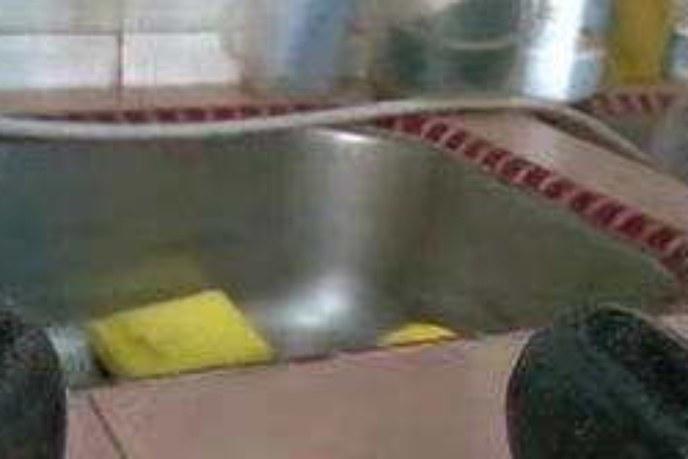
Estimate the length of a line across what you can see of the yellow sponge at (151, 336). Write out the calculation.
Real span ≈ 9.9 cm
Opposite edges: (92, 344), (251, 324)
Span in pixels = √((251 - 92)² + (344 - 324)²) = 160 px
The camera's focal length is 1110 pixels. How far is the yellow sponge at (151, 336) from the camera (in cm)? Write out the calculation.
Distance = focal length × real span / span in pixels = 1110 × 9.9 / 160 = 68.7 cm
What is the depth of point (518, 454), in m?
0.106
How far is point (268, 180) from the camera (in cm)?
70.2
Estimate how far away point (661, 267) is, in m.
0.518
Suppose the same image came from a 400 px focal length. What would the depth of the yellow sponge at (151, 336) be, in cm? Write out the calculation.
Distance = focal length × real span / span in pixels = 400 × 9.9 / 160 = 24.8 cm
